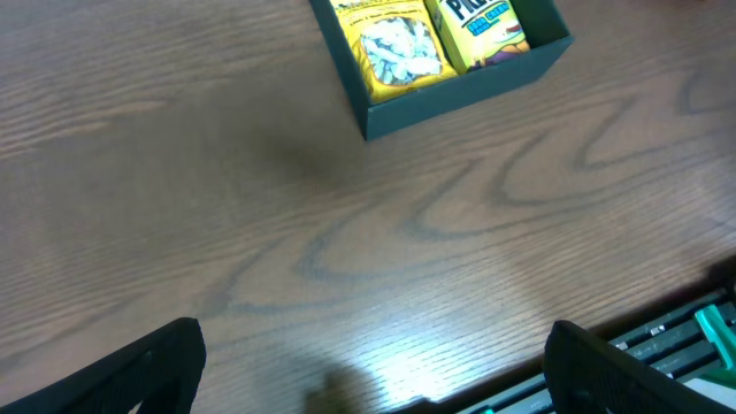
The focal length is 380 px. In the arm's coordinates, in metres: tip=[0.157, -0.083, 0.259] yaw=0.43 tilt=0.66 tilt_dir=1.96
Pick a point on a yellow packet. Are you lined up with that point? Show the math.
Yellow packet: at (386, 24)
Going straight down, the gripper lands at: (359, 298)
Error right in the picture ≈ 0.022 m
Error up in the picture ≈ 0.269 m
Picture right, in the arm's axes = (cos(yaw), sin(yaw)) = (cos(0.43), sin(0.43)) = (0.909, 0.417)
Picture up, in the arm's axes = (-sin(yaw), cos(yaw)) = (-0.417, 0.909)
Move = error right · picture right + error up · picture up = 0.022 · (0.909, 0.417) + 0.269 · (-0.417, 0.909) = (-0.092, 0.254) m
Goal = tip + move = (0.157, -0.083) + (-0.092, 0.254) = (0.065, 0.171) m
Length of the move = √((-0.092)² + 0.254²) = 0.270 m
Lined up (within 0.02 m)? 0.270 ≥ 0.02, so no
